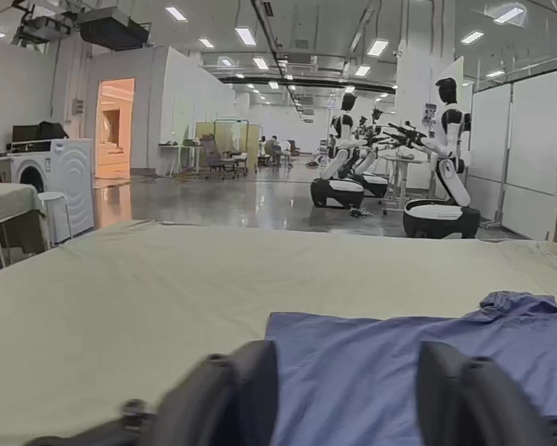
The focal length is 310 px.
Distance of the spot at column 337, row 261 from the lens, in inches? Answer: 35.9 in
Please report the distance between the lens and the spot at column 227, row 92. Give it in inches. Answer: 320.0 in
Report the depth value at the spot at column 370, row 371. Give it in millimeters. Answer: 416 mm
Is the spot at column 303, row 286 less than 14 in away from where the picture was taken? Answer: nope
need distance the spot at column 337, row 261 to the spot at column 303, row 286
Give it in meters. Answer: 0.213 m
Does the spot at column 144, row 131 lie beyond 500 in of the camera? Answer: nope
